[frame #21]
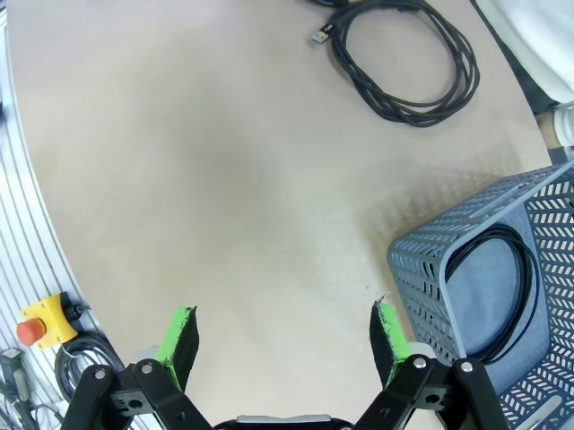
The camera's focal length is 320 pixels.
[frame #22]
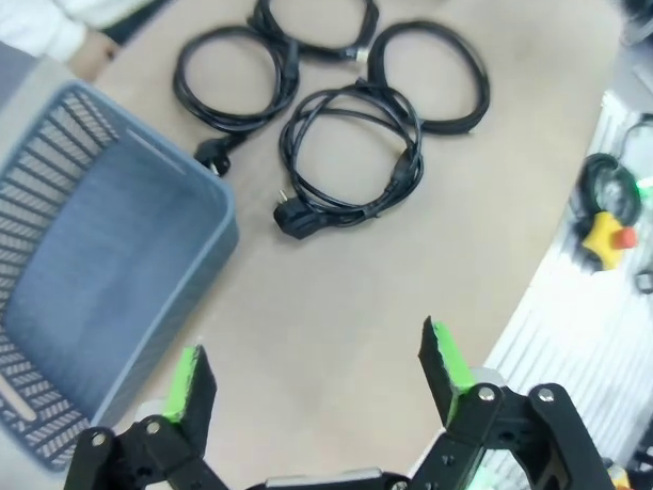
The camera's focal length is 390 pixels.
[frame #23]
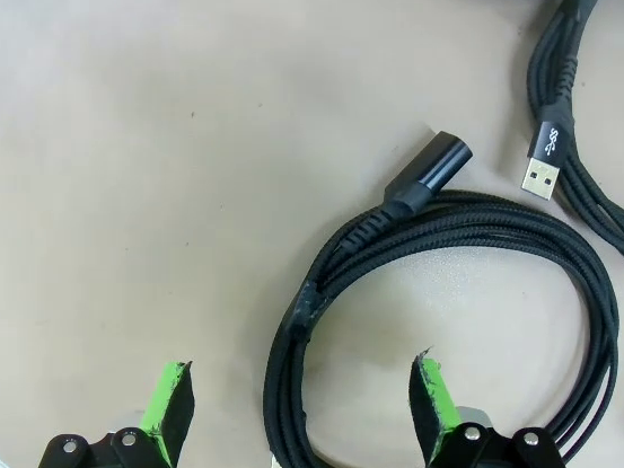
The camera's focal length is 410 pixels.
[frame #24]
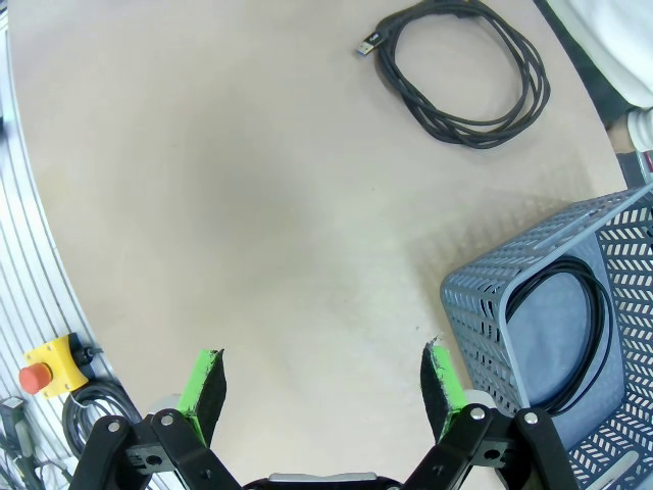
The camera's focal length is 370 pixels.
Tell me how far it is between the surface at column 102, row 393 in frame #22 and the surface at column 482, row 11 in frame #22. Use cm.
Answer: 72.2 centimeters
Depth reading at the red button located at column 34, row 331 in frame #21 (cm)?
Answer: 35.2 centimeters
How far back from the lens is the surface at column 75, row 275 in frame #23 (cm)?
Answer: 15.7 centimeters
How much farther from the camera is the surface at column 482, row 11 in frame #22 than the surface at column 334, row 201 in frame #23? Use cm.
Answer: 32.9 centimeters
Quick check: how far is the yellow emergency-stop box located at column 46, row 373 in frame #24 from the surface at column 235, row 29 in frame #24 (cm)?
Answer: 47.2 centimeters
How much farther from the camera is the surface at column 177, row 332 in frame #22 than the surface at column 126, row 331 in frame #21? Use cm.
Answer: 6.9 centimeters
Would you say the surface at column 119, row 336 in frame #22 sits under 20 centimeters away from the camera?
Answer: no
